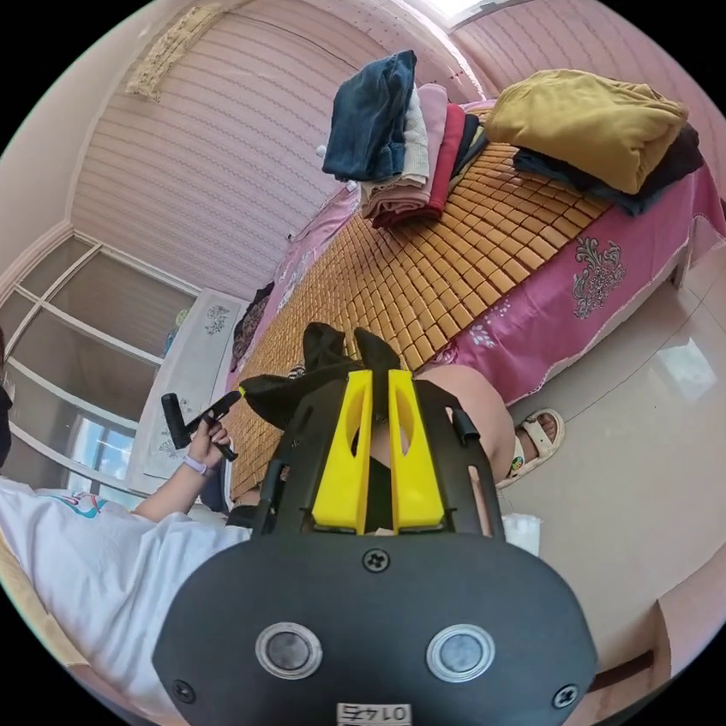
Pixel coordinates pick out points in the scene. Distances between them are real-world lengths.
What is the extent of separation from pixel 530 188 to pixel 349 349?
0.462m

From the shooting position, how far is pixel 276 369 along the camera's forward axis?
87.0cm

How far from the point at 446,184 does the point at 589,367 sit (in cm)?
61.8

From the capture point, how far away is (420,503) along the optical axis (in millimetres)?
59

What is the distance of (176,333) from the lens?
1761 millimetres

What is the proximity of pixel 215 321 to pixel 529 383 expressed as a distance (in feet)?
7.588

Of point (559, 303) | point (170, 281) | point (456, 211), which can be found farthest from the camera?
point (170, 281)

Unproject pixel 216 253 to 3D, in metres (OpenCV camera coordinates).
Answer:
(-1.379, -1.028, 1.910)

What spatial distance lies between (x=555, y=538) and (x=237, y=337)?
2.085 m

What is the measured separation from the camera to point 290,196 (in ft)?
5.537

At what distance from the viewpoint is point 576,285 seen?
24.3 centimetres

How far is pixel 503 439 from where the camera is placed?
288 millimetres

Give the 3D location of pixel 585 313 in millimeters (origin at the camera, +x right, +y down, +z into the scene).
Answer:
(352, -85, 279)

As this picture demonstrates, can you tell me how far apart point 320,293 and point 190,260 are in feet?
6.610

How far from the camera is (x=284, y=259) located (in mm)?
1874

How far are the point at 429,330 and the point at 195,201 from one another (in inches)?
92.65

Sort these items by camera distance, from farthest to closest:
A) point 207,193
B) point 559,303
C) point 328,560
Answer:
1. point 207,193
2. point 559,303
3. point 328,560

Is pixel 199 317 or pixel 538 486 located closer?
pixel 538 486

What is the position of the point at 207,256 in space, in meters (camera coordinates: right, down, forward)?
(-1.478, -1.010, 1.912)

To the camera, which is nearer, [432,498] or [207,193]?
[432,498]

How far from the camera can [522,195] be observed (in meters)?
0.287

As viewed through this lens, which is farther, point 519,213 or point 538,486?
point 538,486

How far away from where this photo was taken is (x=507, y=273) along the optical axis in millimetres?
276
